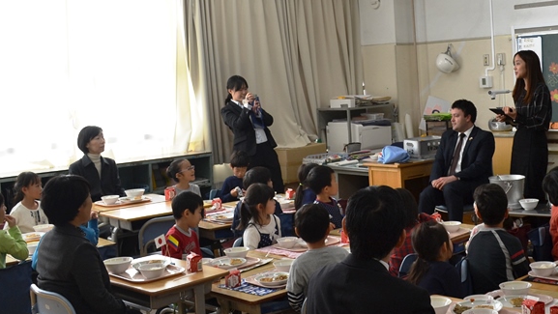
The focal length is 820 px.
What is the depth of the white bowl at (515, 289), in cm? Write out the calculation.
Endpoints: (499, 287), (532, 285)
Actual size ≈ 12.8 cm
Apparent size = √((532 - 499)² + (287 - 285)²) = 33 px
Depth = focal length × actual size / apparent size = 820 × 12.8 / 33 = 318.1 cm
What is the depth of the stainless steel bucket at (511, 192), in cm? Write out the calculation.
Endpoints: (512, 174), (512, 209)
Actual size ≈ 25.5 cm
Apparent size = 209 - 174 = 35 px
Depth = focal length × actual size / apparent size = 820 × 25.5 / 35 = 597.4 cm
